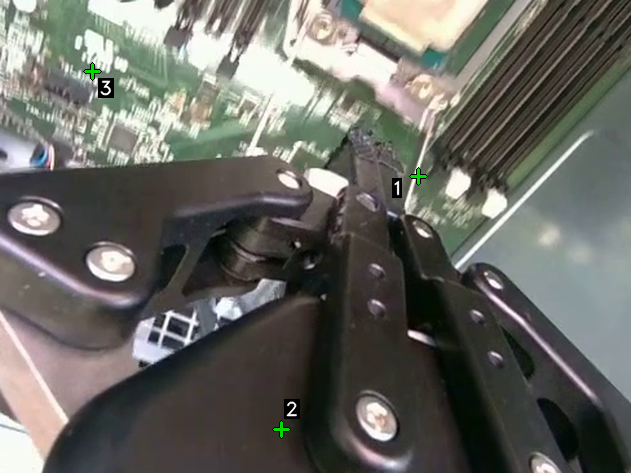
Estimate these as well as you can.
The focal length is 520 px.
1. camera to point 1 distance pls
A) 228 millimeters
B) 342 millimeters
A)
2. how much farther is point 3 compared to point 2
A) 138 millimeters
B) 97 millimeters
A)
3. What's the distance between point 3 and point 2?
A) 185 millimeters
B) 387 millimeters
A)
